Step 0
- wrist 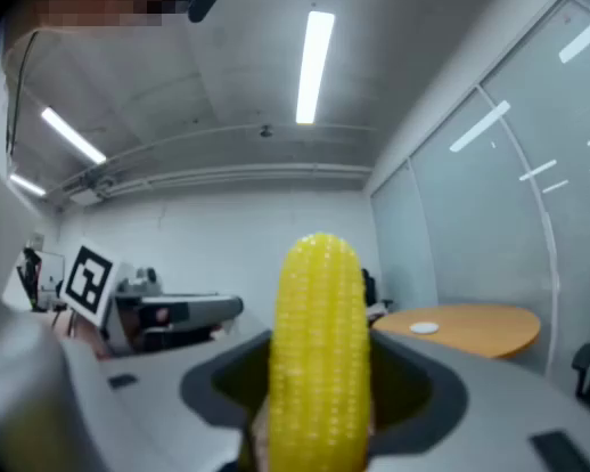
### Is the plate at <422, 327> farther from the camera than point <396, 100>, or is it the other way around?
point <396, 100>

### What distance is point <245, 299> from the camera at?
approximately 2.60m

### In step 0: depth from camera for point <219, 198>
approximately 3.04m

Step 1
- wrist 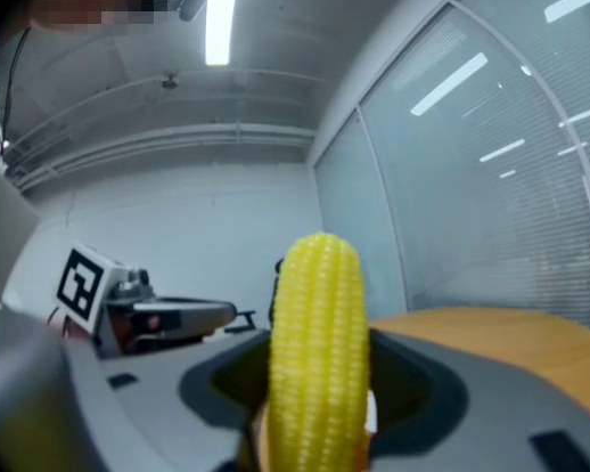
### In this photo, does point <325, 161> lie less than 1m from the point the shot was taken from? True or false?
false

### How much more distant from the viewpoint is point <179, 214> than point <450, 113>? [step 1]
approximately 1.46m

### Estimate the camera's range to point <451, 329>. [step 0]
approximately 0.58m

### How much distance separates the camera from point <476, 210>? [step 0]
approximately 0.90m

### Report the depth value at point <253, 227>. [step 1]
approximately 2.19m

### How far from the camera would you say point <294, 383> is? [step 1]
approximately 0.06m

